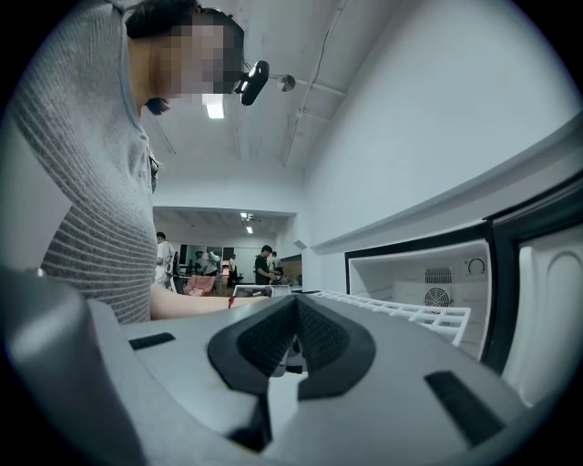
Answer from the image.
Query: Give the depth of the surface at [310, 184] relative to the camera. In meters, please.
Result: The depth is 2.24 metres.
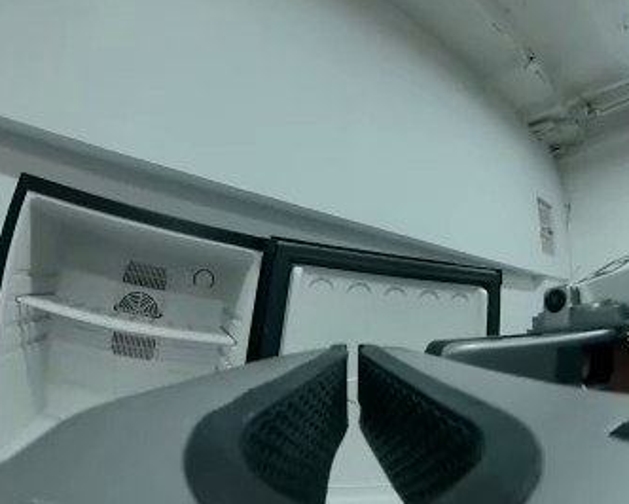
Query: Give the depth of the surface at [237, 323] relative to the camera. In meters, please.
Result: The depth is 0.49 metres.
